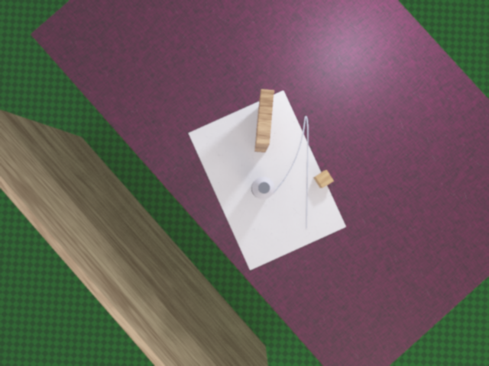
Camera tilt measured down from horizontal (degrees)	89°
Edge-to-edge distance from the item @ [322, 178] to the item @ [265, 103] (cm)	16 cm
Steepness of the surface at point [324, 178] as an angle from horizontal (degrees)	0°
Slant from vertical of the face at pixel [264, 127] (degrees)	90°
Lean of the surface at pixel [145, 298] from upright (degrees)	0°
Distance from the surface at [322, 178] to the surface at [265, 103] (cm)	29 cm
